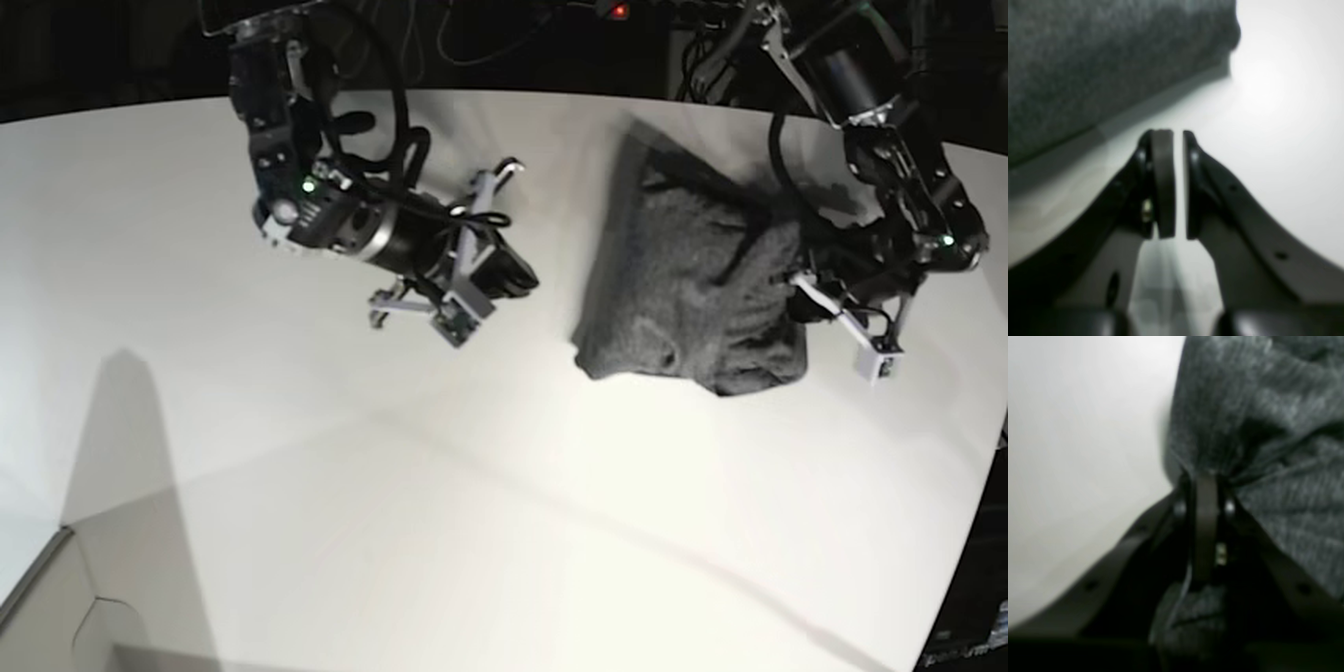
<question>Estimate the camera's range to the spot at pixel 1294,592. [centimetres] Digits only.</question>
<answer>5.9</answer>
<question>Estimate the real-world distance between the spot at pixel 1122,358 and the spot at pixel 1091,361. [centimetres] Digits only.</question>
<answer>1.3</answer>
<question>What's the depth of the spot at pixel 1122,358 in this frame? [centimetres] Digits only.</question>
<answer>10.8</answer>
